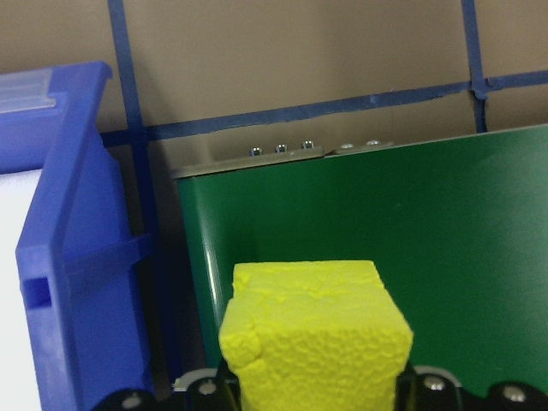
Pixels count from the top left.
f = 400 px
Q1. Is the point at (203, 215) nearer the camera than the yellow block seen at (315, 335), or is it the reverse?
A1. the yellow block seen at (315, 335)

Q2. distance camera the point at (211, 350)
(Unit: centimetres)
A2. 20.8 cm

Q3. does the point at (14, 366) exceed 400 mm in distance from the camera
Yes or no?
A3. no

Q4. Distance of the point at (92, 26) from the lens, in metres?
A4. 0.260 m

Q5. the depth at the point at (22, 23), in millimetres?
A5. 257 mm

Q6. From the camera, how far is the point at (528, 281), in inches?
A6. 8.6 in

